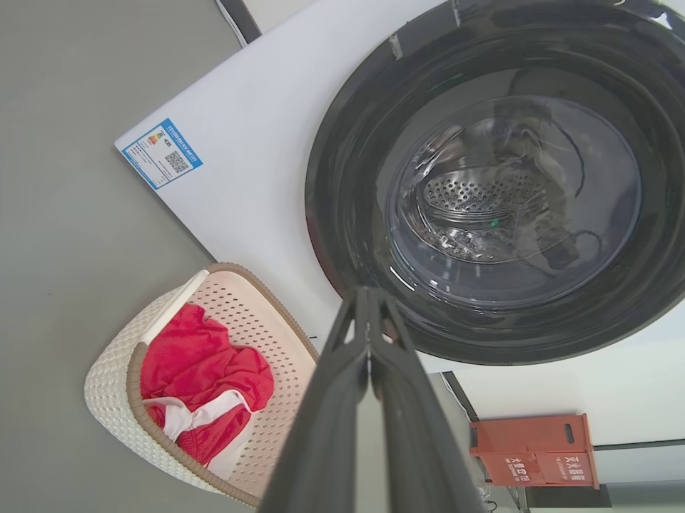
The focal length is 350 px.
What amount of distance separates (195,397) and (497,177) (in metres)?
0.542

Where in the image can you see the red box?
[534, 449]

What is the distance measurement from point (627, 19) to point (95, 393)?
29.16 inches

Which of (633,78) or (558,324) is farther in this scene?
(558,324)

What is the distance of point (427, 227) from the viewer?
1.780 ft

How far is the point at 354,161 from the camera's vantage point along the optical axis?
47.4 centimetres

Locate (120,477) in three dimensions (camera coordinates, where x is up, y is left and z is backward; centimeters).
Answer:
(-30.2, 30.3, -47.3)

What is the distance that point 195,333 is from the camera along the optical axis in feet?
1.893

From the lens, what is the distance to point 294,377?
0.631m

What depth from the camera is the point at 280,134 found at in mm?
524

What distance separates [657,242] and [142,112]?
2.744 ft

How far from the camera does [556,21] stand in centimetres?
33.9

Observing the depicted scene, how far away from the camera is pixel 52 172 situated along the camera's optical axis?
0.500 metres

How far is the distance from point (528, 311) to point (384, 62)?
0.433 meters

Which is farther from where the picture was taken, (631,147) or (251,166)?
(251,166)

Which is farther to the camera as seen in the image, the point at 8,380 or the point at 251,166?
the point at 251,166

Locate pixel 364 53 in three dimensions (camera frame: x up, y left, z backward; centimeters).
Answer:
(24.6, -2.7, -42.6)

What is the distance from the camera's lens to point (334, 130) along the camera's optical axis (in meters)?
0.471
